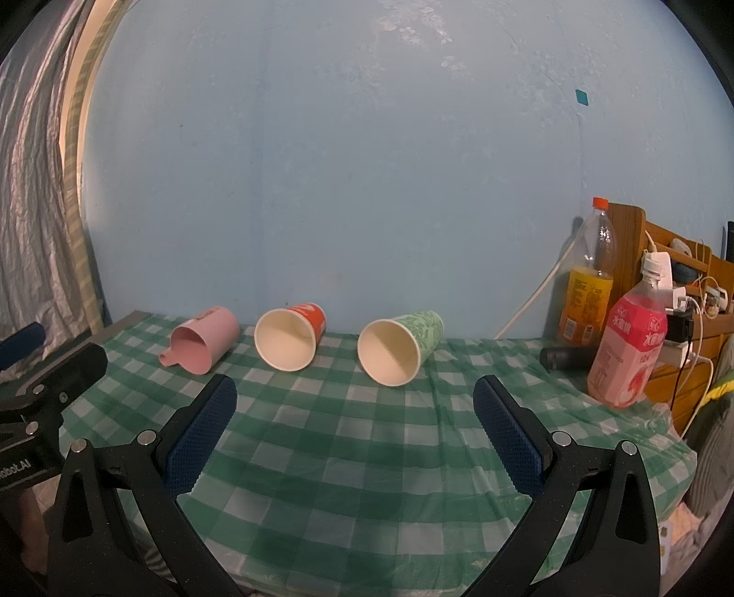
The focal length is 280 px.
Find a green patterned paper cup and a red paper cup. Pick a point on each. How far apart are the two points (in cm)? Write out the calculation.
Green patterned paper cup: pixel (398, 350), depth ≈ 37.1 cm
Red paper cup: pixel (289, 336), depth ≈ 40.7 cm
Difference in the image plane ≈ 15.6 cm
Depth difference = 40.7 - 37.1 = 3.6 cm
Straight-line distance = sqrt(difference in the image plane^2 + depth difference^2) = sqrt(15.6^2 + 3.6^2) = 16.0 cm
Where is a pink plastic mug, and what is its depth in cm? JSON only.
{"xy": [204, 339], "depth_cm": 31.8}
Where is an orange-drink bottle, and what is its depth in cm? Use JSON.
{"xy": [589, 284], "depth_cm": 32.7}
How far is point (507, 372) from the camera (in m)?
0.350
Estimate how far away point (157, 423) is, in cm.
23.6
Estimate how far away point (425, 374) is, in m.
0.364
